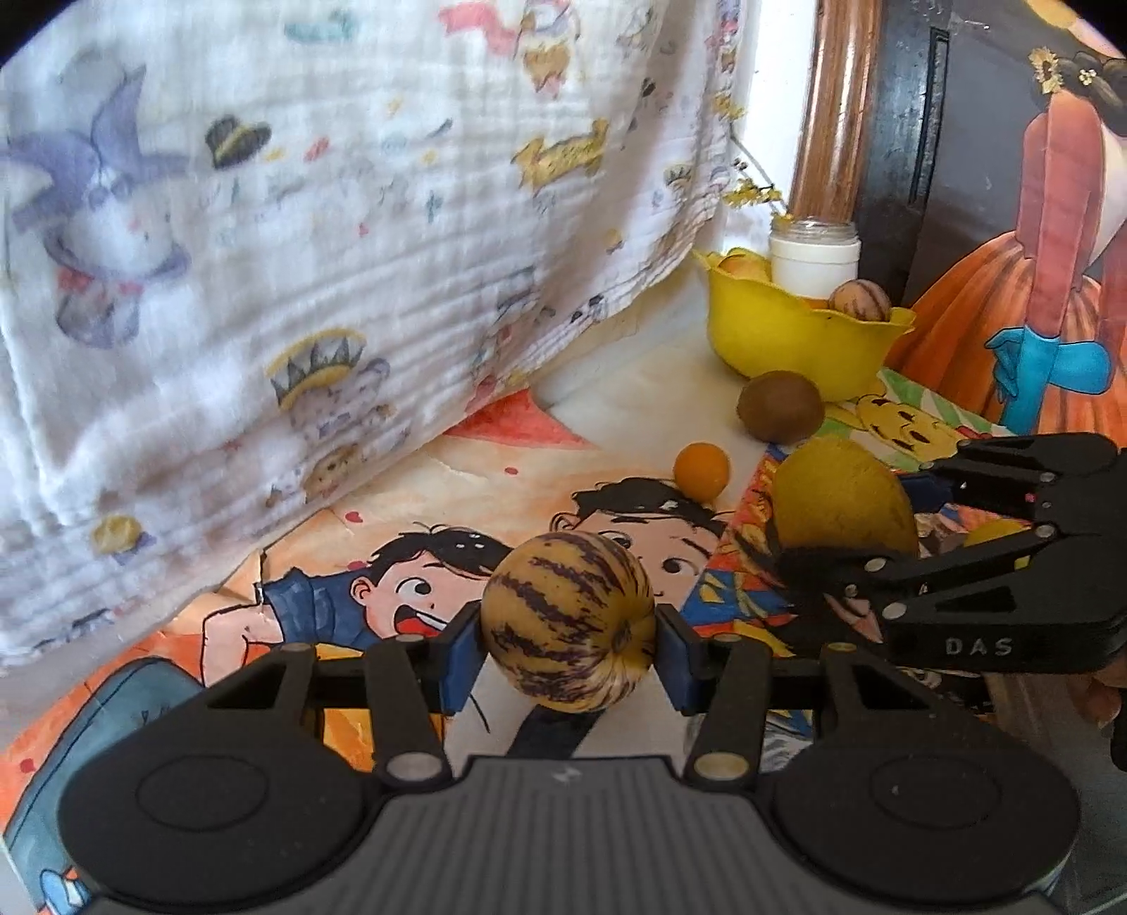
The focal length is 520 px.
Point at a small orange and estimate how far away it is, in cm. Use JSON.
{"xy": [700, 471], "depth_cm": 27.9}
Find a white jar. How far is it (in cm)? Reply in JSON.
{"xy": [813, 256], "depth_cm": 35.8}
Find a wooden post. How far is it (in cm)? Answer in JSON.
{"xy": [834, 105], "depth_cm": 39.9}
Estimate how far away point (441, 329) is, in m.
0.18
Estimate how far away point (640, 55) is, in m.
0.20
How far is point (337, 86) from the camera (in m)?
0.10
